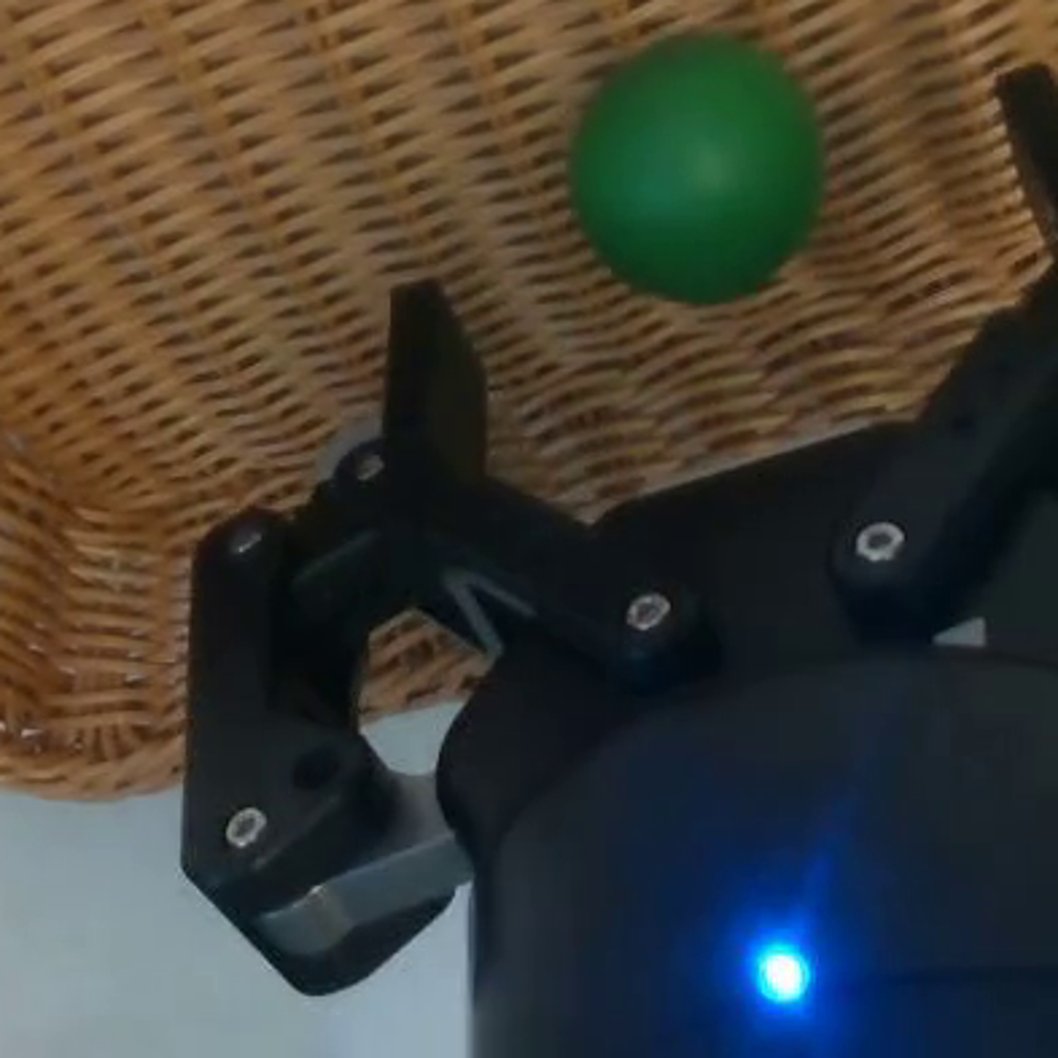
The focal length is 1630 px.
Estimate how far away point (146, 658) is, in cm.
35.3
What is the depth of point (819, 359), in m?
0.34
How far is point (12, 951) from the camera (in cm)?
51.1
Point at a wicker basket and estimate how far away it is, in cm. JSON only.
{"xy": [79, 90], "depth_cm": 29.5}
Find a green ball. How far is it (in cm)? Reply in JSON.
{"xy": [695, 168], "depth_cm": 25.8}
